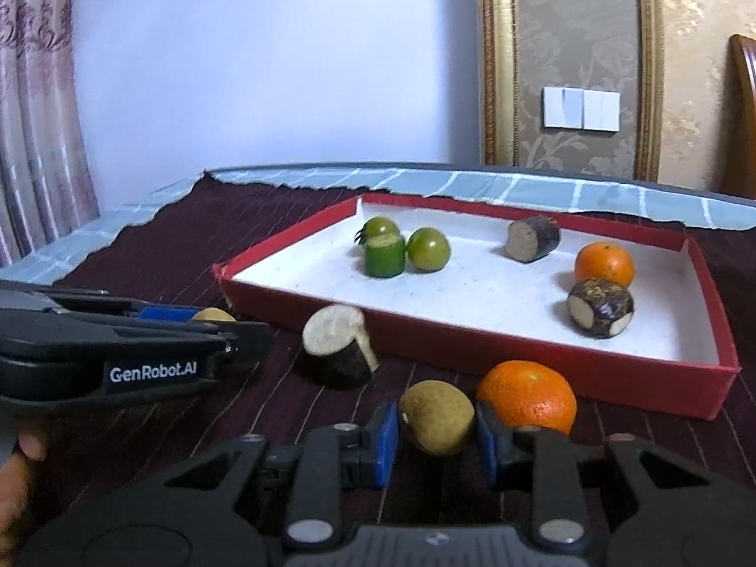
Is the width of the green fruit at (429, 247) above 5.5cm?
nope
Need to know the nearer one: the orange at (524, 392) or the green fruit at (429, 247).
the orange
